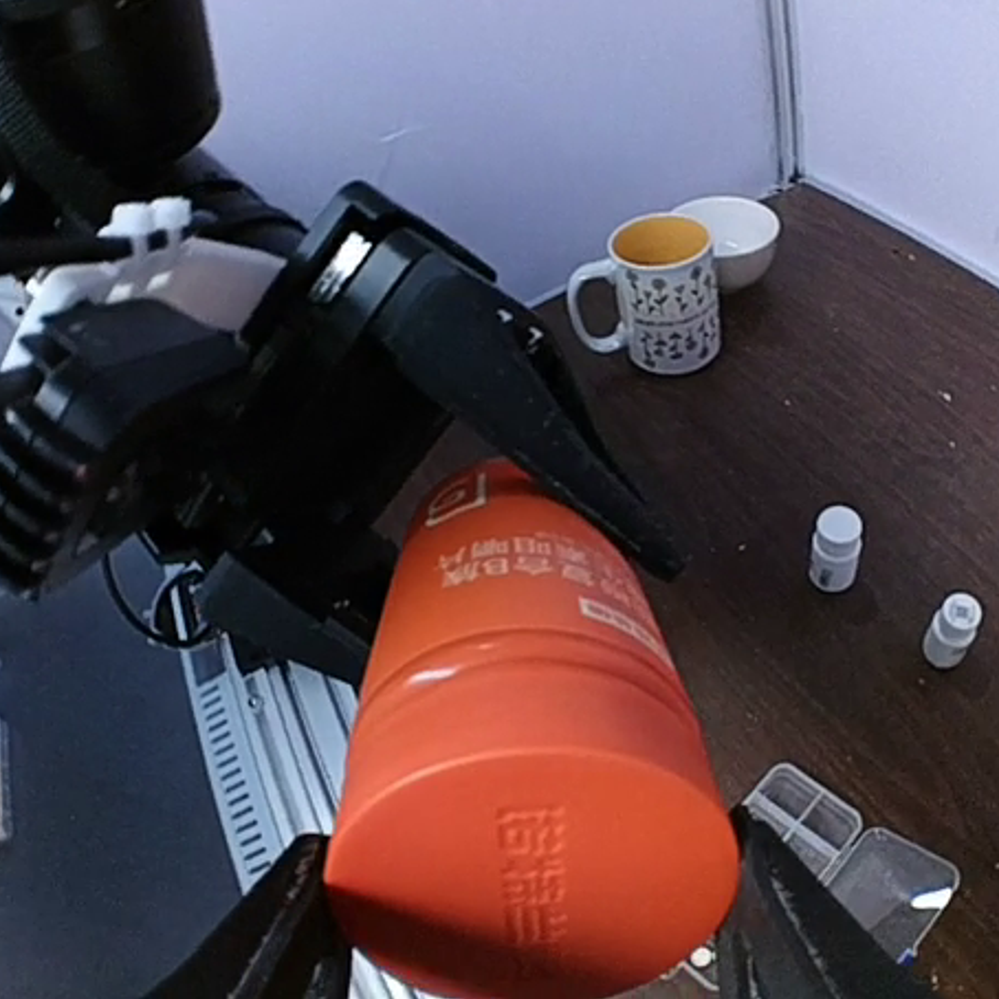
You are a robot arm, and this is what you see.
The width of the flowered mug is 0.127 meters.
Of the two, the flowered mug and the orange bottle, the one nearest the camera is the orange bottle.
